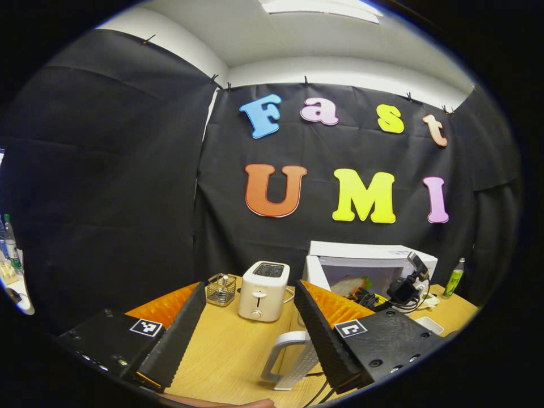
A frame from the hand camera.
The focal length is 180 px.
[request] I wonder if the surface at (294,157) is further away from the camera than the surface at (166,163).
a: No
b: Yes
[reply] b: Yes
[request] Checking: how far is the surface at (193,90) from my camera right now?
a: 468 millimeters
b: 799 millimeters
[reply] b: 799 millimeters
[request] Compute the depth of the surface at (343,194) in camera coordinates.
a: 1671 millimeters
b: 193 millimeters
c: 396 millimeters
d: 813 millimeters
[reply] d: 813 millimeters
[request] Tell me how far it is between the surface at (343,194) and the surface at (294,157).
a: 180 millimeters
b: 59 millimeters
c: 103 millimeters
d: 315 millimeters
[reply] d: 315 millimeters
